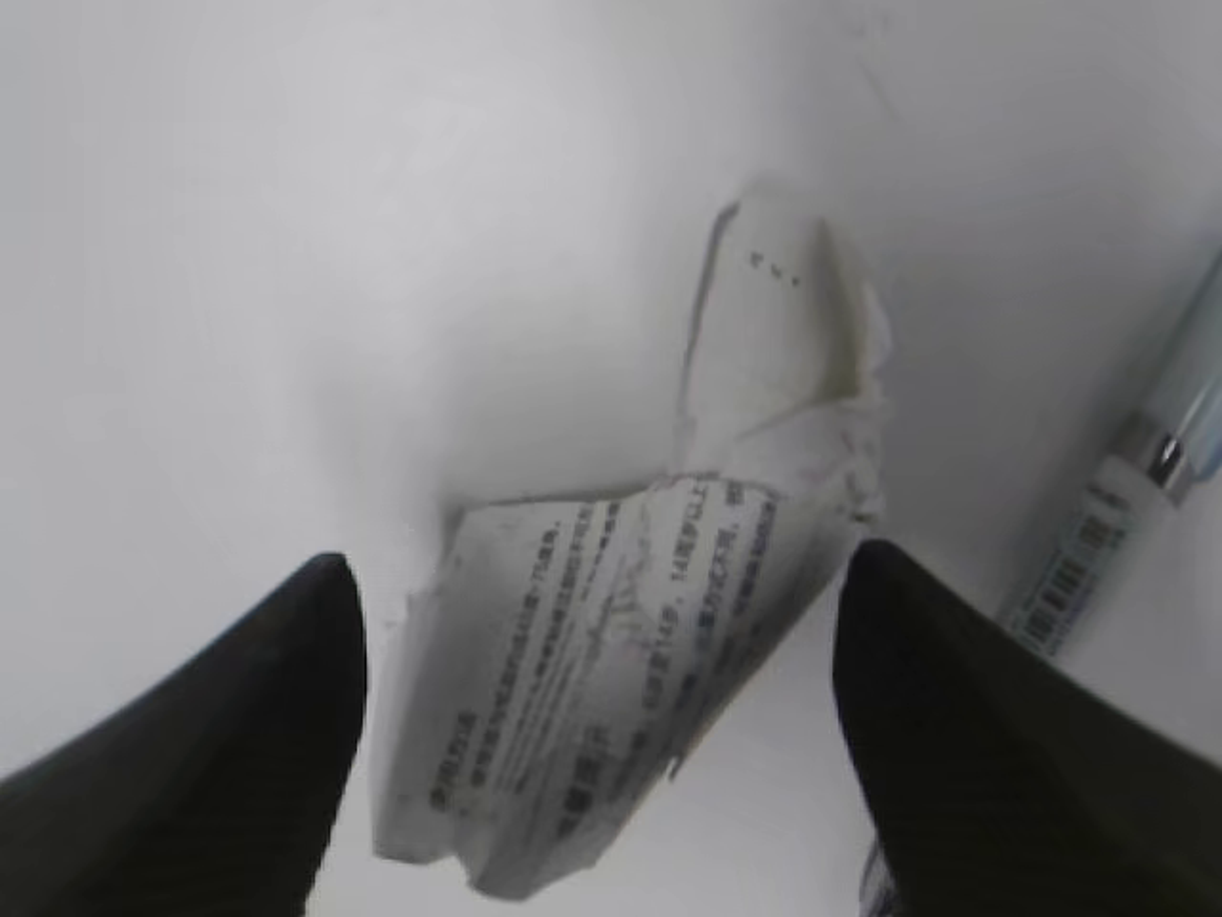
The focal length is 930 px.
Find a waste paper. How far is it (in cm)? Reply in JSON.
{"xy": [640, 640], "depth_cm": 10.7}
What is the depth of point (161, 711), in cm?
8.1
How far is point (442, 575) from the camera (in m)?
0.136
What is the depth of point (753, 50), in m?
0.121
